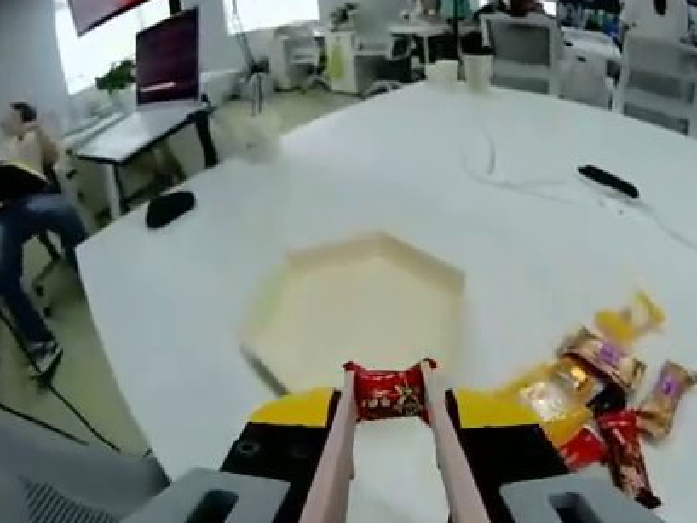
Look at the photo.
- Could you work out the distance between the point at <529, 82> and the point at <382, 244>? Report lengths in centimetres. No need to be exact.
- About 187 cm.
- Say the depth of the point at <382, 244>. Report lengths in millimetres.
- About 403 mm.
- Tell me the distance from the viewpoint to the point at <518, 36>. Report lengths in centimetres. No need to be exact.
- About 152 cm.
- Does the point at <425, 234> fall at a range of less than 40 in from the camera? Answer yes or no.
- Yes.
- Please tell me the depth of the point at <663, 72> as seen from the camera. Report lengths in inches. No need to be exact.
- About 40 in.
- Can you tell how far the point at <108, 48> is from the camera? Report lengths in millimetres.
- About 2832 mm.
